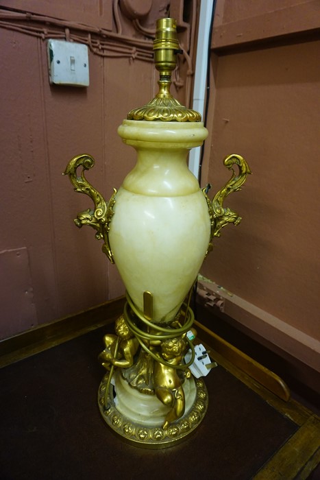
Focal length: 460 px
1. What would you say the width of the gold metal scrollwork at 97,198 is?
77 millimetres.
2. What would you say the width of the light switch plate is?
84 millimetres.
3. The gold metal scrollwork at 97,198: how long?
178 millimetres.
4. Figure out whether the light switch plate or the gold metal scrollwork at 97,198 is nearer the camera.
The gold metal scrollwork.
5. Of the brass lamp fitting at 165,69 and the gilt lamp base at 150,413, which has the smaller depth?
The brass lamp fitting.
